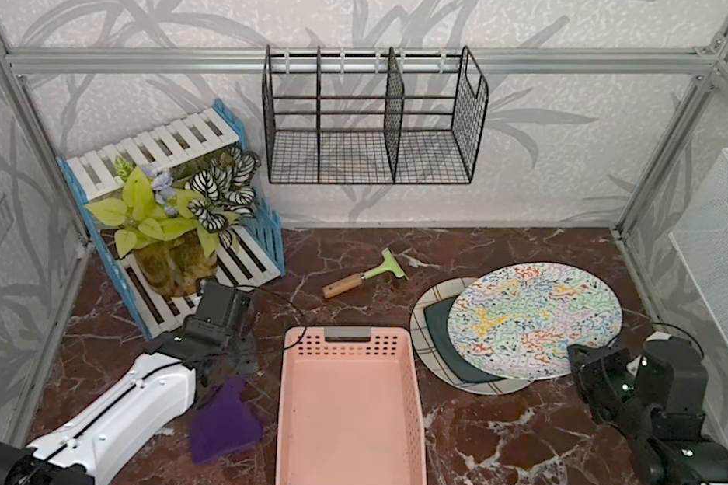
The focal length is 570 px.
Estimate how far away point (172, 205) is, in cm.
94.6
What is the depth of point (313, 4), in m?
0.912
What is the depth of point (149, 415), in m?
0.552
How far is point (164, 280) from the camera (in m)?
1.089
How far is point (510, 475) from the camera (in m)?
0.893
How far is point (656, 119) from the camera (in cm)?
108.1
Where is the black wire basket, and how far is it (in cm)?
(329, 116), 107.0 cm
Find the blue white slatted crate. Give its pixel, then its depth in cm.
(86, 172), 92.7 cm
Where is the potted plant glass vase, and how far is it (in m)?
(172, 221), 0.932 m
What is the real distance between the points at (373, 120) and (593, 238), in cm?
54.3
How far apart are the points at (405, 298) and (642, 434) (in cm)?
54.9
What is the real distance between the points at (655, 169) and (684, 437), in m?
0.697
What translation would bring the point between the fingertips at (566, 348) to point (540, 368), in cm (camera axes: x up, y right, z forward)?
-2.7, -4.3, -1.5
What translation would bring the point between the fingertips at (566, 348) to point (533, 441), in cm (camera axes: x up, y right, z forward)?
-16.4, -1.1, 10.4
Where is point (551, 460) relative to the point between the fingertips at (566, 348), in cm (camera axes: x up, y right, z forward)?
-19.0, 1.2, 8.8
